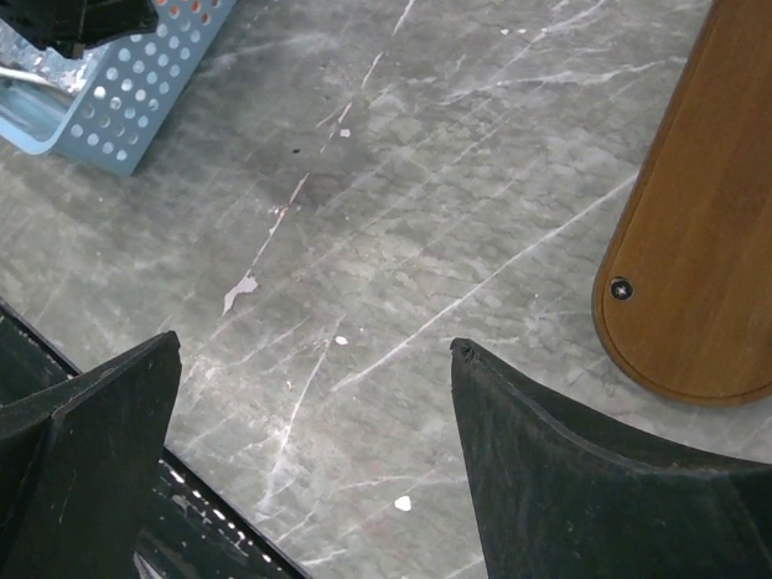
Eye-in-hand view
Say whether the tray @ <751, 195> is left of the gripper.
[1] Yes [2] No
[2] No

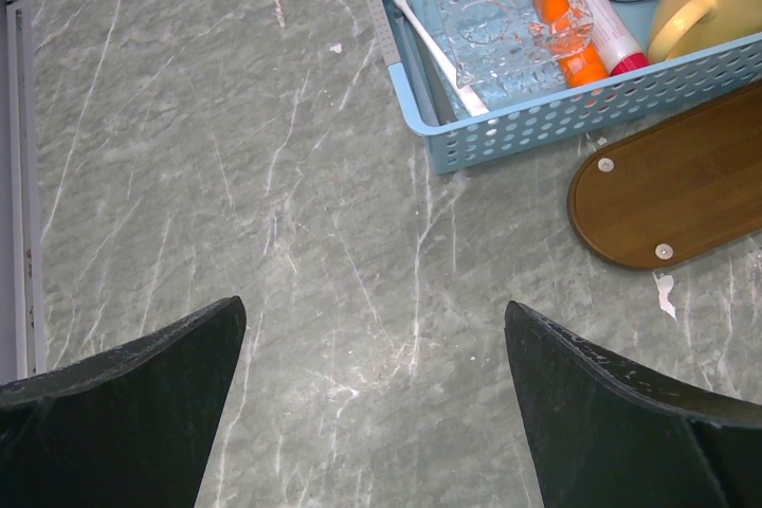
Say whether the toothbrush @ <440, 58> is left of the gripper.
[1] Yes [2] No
[2] No

